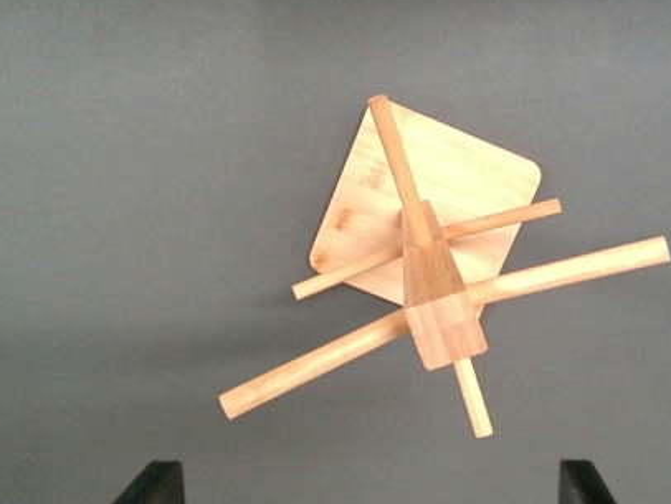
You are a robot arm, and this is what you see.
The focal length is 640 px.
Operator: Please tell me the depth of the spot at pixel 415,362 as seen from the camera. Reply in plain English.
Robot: The estimated depth of the spot at pixel 415,362 from the camera is 58.4 cm.
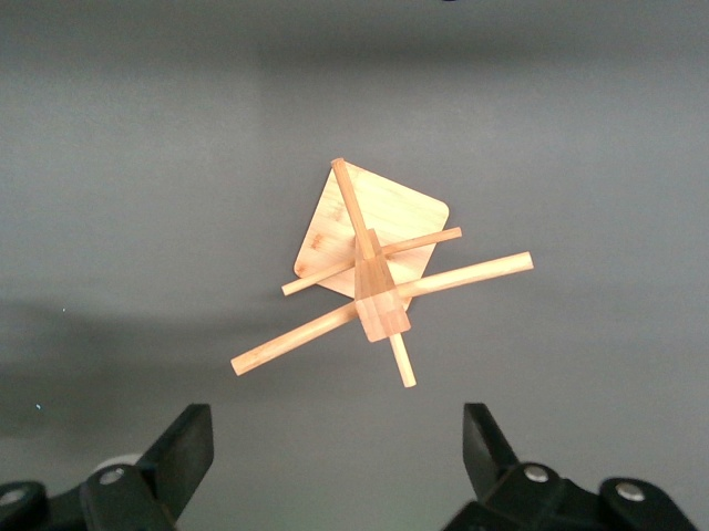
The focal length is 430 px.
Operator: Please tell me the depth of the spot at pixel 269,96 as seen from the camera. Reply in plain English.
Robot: The estimated depth of the spot at pixel 269,96 from the camera is 53.8 cm.
